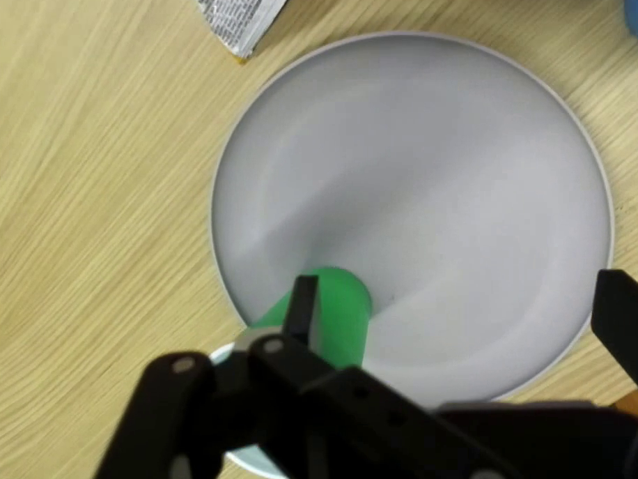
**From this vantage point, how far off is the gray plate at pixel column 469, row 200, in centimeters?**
Around 31.8 cm.

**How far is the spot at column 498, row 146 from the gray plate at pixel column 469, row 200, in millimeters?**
Roughly 38 mm.

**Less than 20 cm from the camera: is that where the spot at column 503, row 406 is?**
Yes

